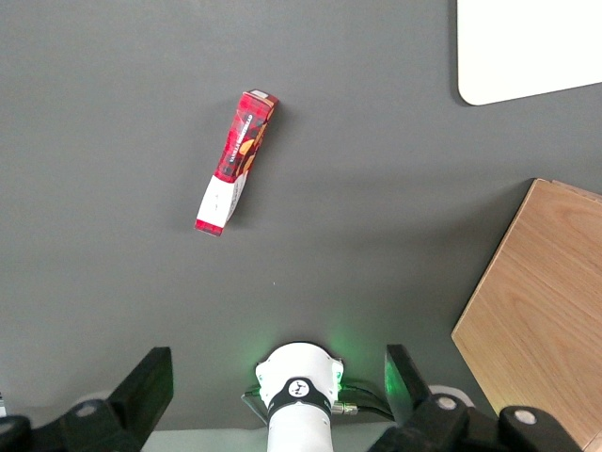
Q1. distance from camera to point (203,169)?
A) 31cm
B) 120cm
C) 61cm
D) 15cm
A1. C

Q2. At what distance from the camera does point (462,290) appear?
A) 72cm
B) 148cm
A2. A

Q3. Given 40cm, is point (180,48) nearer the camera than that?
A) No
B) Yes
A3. A

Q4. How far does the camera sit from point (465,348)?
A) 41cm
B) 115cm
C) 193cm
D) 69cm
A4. D

